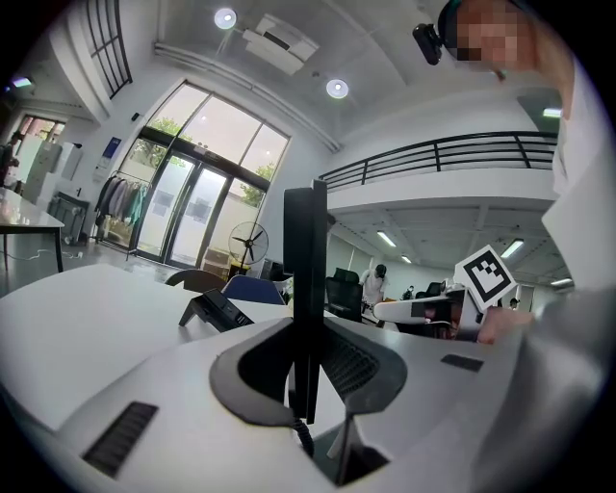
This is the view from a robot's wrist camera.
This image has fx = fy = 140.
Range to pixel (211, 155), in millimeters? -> 2661 millimeters
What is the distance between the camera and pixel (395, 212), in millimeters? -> 2797 millimeters
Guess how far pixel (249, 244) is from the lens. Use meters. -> 2.478 meters
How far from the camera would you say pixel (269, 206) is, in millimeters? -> 3483 millimeters
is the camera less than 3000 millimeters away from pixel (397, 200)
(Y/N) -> Y
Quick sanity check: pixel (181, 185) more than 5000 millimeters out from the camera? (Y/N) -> N
